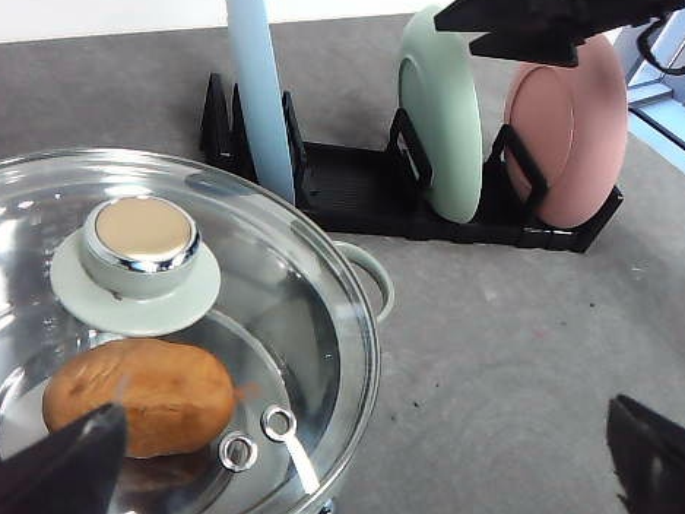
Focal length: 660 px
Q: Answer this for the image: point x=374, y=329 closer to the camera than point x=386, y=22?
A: Yes
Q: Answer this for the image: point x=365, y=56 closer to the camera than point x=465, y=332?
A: No
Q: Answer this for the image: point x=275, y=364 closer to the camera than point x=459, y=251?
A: Yes
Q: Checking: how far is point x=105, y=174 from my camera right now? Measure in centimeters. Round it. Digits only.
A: 39
